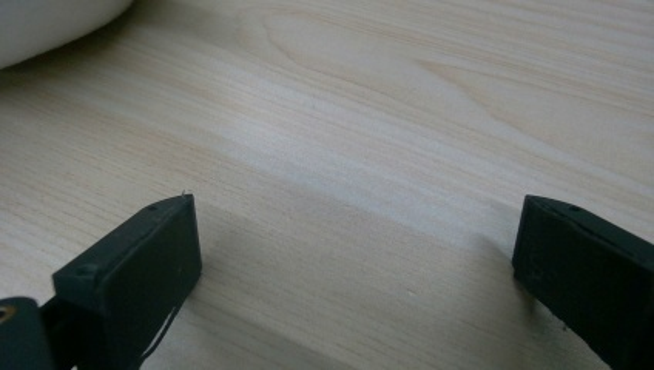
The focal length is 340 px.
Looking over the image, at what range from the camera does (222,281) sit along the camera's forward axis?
96 millimetres

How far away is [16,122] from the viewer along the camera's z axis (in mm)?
123

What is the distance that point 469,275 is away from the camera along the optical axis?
0.096m

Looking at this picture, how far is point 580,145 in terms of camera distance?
0.117 metres

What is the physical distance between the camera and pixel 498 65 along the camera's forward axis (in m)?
0.135

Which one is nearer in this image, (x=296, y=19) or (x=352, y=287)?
(x=352, y=287)

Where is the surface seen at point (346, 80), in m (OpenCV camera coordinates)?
(0.008, -0.041, 0.131)

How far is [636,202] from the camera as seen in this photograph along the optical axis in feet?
0.349

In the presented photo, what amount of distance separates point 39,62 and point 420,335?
17.6cm

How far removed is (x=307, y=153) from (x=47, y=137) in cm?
9.4

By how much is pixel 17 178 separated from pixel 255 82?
0.285 feet

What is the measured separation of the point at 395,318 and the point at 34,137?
0.138 metres

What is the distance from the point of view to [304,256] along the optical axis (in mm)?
99

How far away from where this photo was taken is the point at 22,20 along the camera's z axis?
11.4 centimetres

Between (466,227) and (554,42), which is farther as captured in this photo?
(554,42)

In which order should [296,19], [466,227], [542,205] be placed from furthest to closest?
[296,19] > [466,227] > [542,205]

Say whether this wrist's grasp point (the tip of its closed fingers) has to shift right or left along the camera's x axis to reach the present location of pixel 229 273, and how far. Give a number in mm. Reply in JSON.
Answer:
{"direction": "left", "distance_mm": 37}

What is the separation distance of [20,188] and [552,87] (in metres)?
0.194

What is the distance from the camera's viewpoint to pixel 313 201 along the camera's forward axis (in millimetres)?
107

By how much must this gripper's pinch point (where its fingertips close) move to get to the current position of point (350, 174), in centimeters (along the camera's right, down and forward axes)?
(-0.1, -1.0, -0.1)

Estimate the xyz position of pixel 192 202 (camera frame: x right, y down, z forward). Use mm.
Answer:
(-31, 4, 76)

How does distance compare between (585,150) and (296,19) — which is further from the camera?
(296,19)

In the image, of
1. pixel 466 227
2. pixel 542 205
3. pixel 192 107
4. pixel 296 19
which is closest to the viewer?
pixel 542 205

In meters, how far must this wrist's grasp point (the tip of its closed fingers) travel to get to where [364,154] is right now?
0.018

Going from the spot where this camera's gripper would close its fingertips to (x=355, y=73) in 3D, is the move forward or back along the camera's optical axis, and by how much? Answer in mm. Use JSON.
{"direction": "forward", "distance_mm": 21}

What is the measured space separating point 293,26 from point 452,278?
0.391 ft

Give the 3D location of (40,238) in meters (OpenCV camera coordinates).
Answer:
(-0.088, 0.016, 0.102)
